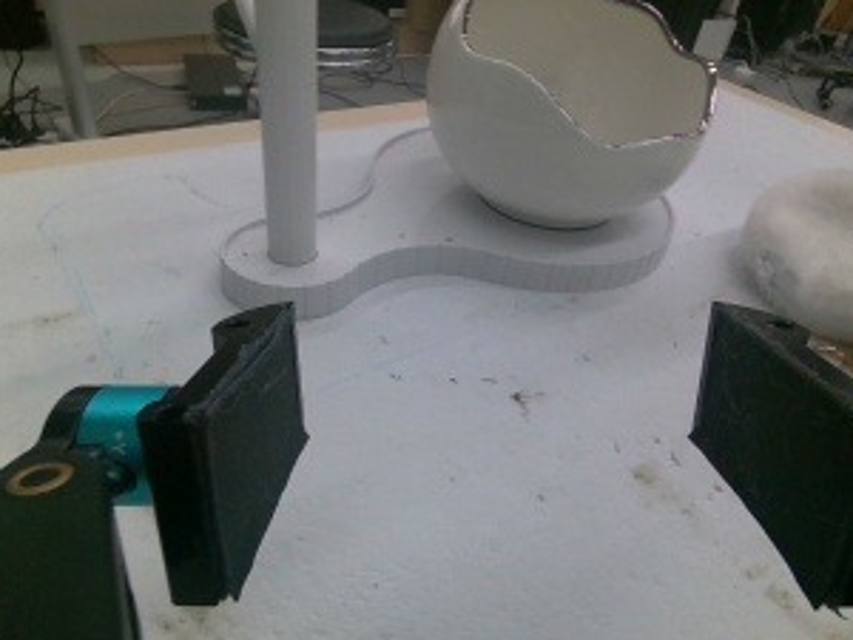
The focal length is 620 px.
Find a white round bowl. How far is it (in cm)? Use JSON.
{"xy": [535, 106], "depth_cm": 24.8}
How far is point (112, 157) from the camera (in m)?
0.337
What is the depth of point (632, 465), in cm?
21.4
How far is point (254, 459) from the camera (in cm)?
8.7
